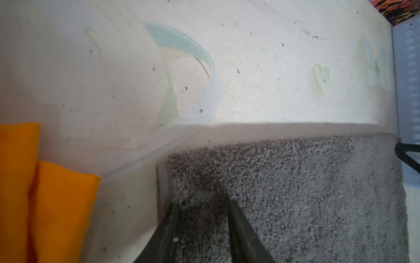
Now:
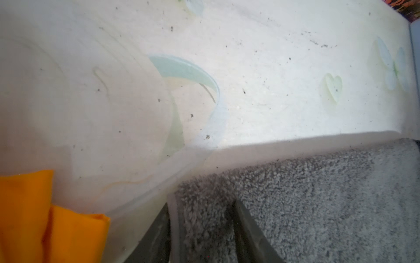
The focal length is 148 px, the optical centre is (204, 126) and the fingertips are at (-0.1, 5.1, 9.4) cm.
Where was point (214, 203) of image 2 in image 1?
[203, 173]
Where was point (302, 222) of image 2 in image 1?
[288, 198]
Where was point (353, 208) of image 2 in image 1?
[333, 189]
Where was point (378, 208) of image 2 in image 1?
[355, 191]
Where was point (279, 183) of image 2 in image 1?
[269, 159]
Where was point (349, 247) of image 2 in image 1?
[329, 225]
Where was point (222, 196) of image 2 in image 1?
[212, 166]
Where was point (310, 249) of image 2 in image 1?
[293, 224]
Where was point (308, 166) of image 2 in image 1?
[296, 145]
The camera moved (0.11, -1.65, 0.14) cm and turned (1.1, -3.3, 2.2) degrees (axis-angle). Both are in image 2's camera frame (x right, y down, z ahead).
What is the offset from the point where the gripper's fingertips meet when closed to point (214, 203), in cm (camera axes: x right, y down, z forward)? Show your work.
Match in image 1: (203, 173)
Lens distortion: small, but non-square pixels can throw off triangulation
Depth ≈ 9.2 cm
Right of the camera ≈ 0.6 cm
Down from the camera ≈ 4.4 cm
Offset = (right, down, depth) - fingertips = (0.6, 4.4, 9.2) - (-0.1, 5.1, 9.4) = (0.7, -0.7, -0.2) cm
Between the fingers? yes
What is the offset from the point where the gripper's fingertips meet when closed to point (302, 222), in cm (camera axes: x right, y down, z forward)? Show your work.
Match in image 1: (288, 198)
Lens distortion: small
With the camera's turn undone = (288, 198) rotated by (-1.1, 3.3, -2.2) degrees = (303, 201)
Shift in y = 201 - 222 = -21 px
Pixels from centre = 201 - 126 = 75 px
Depth = (focal length * move down - pixels from centre * move ahead) / shift = (148 * (-1.65) - 75 * 0.14) / (-21) = (-244.2 - 10.5) / (-21) = -254.7 / (-21) = 12.1 cm
Right of the camera ≈ 8.1 cm
Down from the camera ≈ 7.4 cm
Offset = (right, down, depth) - fingertips = (8.1, 7.4, 12.1) - (-0.1, 5.1, 9.4) = (8.2, 2.3, 2.7) cm
Between the fingers? no
